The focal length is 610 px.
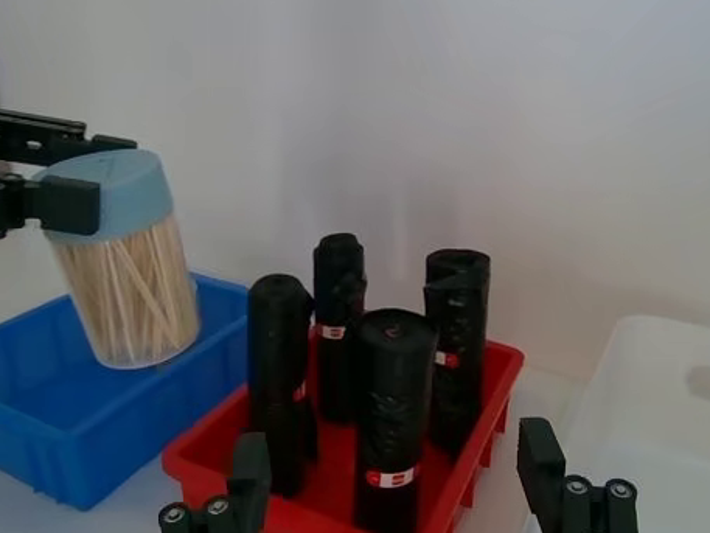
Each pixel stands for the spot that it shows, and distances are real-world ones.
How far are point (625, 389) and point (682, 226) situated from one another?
142mm

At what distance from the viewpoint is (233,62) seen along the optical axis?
2.115ft

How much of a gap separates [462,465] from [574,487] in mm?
249

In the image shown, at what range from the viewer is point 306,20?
585 mm

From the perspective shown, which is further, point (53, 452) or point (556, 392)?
point (556, 392)

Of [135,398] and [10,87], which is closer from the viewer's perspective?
[135,398]

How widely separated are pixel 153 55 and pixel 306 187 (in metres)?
0.236

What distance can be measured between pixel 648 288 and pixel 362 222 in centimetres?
28.4

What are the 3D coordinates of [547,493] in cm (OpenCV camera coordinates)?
(4.6, 5.4, 14.5)

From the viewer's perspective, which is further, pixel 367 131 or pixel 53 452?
pixel 367 131

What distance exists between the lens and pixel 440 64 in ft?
1.763

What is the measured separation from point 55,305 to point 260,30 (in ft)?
1.074

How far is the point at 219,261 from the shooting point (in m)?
0.769

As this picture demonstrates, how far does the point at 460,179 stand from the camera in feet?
1.876

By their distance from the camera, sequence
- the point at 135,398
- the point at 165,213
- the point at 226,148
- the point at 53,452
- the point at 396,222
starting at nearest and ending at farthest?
the point at 165,213
the point at 53,452
the point at 135,398
the point at 396,222
the point at 226,148

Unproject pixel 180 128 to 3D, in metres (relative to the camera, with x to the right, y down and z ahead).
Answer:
(-0.201, -0.161, 0.714)

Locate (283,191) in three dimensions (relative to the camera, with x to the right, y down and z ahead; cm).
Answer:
(-7.8, -8.3, 68.0)

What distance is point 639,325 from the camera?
0.460m

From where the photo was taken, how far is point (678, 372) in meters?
0.460

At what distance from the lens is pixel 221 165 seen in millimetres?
706

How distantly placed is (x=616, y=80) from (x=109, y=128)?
0.593 metres

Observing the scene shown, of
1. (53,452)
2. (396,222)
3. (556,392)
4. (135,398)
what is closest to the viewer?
(53,452)

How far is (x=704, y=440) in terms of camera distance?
46.4cm
